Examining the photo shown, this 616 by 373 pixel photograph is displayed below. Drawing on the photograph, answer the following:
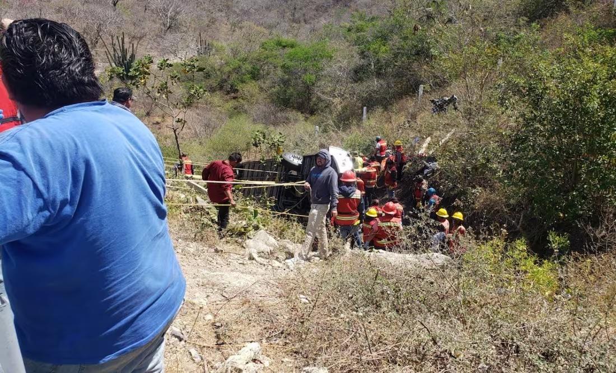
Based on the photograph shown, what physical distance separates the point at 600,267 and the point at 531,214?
304 centimetres

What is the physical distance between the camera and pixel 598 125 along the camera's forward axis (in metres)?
6.32

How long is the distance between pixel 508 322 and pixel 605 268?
2565mm

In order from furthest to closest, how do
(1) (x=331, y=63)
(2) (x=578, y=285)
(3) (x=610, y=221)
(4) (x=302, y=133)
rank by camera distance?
1. (1) (x=331, y=63)
2. (4) (x=302, y=133)
3. (3) (x=610, y=221)
4. (2) (x=578, y=285)

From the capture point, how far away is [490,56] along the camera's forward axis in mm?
11039

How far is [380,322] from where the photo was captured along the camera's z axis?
3092 mm

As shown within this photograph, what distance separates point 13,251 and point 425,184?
9.10 m

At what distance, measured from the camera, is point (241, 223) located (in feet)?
21.6

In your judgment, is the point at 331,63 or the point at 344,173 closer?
the point at 344,173

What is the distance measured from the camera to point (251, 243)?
5656 millimetres

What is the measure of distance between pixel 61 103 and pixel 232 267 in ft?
12.3

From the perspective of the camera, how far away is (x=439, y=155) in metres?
10.9

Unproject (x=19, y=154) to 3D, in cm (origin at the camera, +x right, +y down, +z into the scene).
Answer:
(-61, -7, 94)

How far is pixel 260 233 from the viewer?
20.2 ft

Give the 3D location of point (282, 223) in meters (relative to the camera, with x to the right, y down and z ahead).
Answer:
(-0.42, 0.60, 7.25)

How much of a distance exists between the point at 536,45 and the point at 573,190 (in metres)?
8.70

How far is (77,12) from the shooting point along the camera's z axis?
107 ft

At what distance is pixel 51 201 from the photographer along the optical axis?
0.98 m

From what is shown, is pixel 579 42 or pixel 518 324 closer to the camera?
pixel 518 324

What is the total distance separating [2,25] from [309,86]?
2401cm

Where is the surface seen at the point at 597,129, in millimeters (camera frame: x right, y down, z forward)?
(4183, -820, 6367)

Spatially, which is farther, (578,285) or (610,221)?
(610,221)

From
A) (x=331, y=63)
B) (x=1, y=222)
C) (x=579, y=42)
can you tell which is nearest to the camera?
(x=1, y=222)
